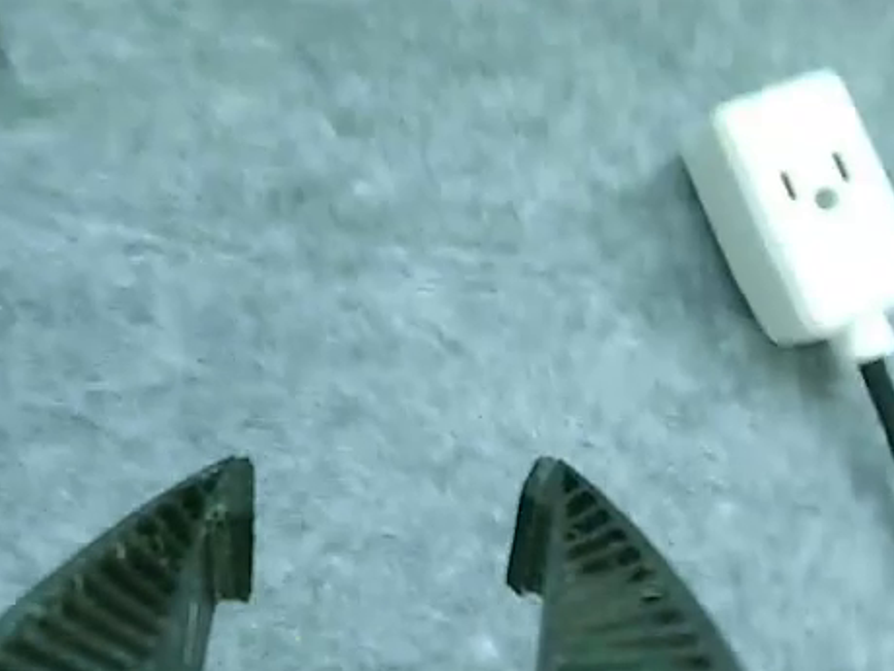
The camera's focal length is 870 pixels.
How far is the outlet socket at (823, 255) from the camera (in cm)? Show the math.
Physical size ≈ 5.9 cm
Edges: (750, 94), (872, 361)
Size in pixels = √((872 − 750)² + (361 − 94)²) = 294 px
Depth = focal length × physical size / size in pixels = 870 × 5.9 / 294 = 17.5 cm
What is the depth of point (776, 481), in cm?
18.5
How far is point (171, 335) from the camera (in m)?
0.189
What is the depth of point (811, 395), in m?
0.188
